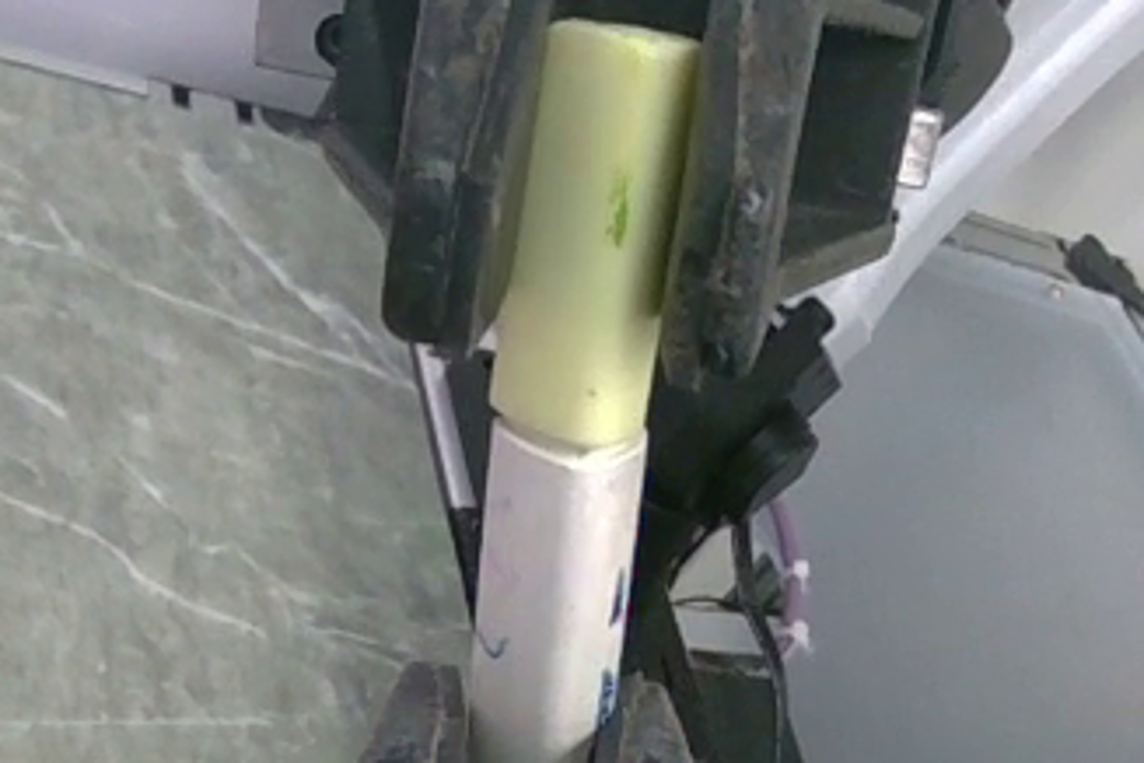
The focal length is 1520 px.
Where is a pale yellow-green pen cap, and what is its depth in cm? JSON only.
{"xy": [592, 211], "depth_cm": 10.1}
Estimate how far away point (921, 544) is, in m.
0.706
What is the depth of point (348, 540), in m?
0.537
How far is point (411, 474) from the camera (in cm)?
57.4
